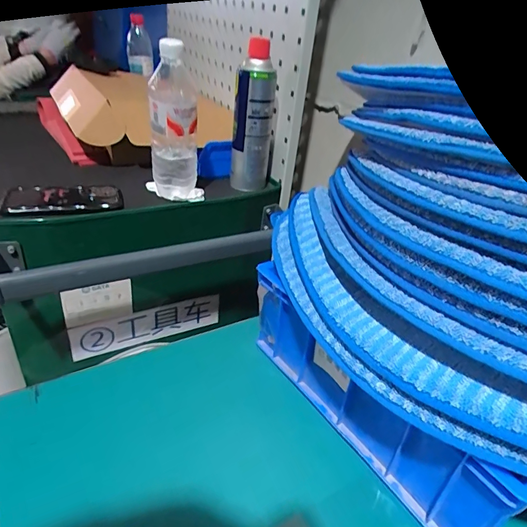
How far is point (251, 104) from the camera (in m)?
0.645
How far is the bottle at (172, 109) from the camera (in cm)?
60.6
